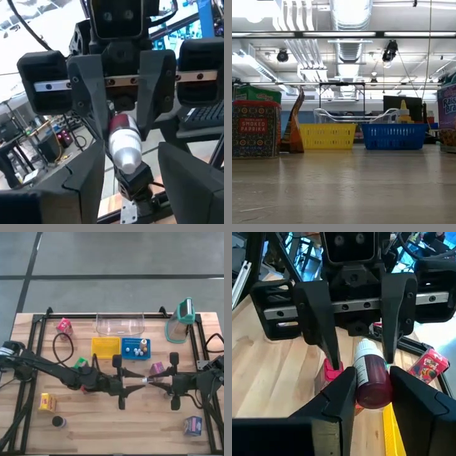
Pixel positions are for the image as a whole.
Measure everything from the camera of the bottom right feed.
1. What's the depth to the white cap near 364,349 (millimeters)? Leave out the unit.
117
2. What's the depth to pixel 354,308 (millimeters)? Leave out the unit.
189
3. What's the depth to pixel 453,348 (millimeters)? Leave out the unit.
2853
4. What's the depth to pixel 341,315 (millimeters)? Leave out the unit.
202
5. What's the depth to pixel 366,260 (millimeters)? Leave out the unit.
191
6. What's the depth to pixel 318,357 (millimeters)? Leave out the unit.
589
